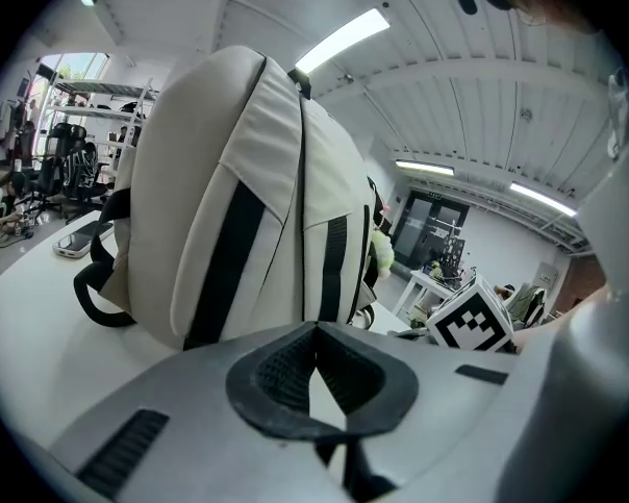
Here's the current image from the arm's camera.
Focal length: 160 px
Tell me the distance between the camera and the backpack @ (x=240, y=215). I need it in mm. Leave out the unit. 103
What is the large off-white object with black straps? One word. Backpack
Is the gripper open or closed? The gripper looks closed, with its fingertips meeting.
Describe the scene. A pale bag with black straps stands on a white table, right in front of a gripper. A phone lies on the table to the left, and a cube with a black-and-white marker is to the right. Behind them is a bright room with office chairs, metal shelves and long ceiling lights.
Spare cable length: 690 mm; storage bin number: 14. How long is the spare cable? The spare cable is 690 mm long.
